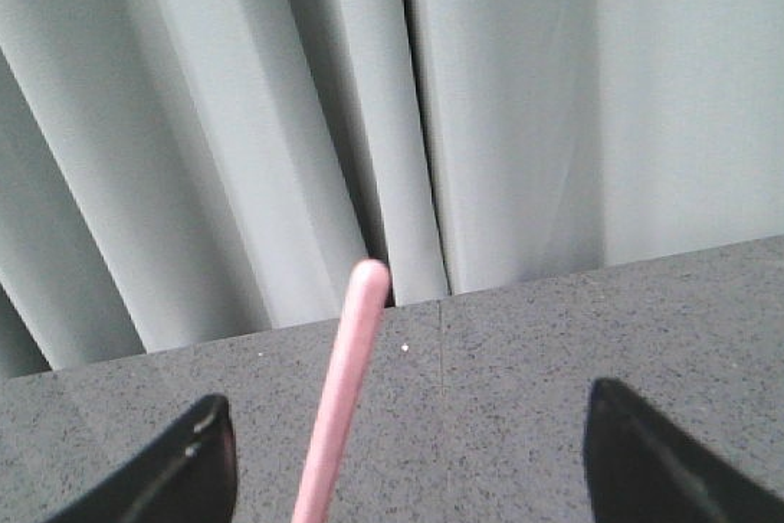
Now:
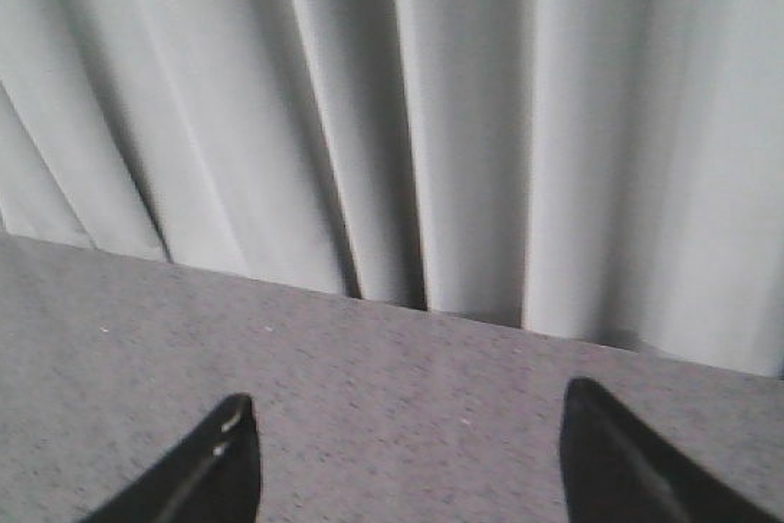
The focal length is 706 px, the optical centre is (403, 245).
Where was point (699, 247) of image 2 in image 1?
[252, 216]
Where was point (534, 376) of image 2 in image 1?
[145, 391]
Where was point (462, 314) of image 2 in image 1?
[86, 365]
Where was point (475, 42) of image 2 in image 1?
out of view
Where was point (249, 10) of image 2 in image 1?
out of view
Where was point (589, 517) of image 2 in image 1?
on the gripper
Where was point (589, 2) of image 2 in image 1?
[36, 10]
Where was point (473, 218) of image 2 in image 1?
[53, 260]
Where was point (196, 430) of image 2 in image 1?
on the gripper
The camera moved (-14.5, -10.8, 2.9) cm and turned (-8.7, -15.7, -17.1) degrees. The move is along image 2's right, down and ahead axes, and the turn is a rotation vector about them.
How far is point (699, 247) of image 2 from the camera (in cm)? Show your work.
Match in image 1: (252, 216)
Lens distortion: small
Without the rotation = (252, 216) rotated by (8.7, 15.7, 17.1) degrees = (476, 95)
Parallax in x = 476 - 699 = -223 px
Pixels from centre = 476 - 403 = 73 px
Depth = (focal length * move right - pixels from centre * move ahead) / parallax = (706 * (-14.5) - 73 * 2.9) / (-223) = (-10237 - 211.7) / (-223) = -10448.7 / (-223) = 46.9 cm
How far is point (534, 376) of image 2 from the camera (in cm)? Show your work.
Match in image 1: (145, 391)
Lens distortion: small
Without the rotation = (145, 391) rotated by (8.7, 15.7, 17.1) degrees = (335, 229)
Parallax in x = 335 - 534 = -199 px
Pixels from centre = 335 - 403 = -68 px
Depth = (focal length * move right - pixels from centre * move ahead) / parallax = (706 * (-14.5) - (-68) * 2.9) / (-199) = (-10237 - (-197.2)) / (-199) = -10039.8 / (-199) = 50.5 cm
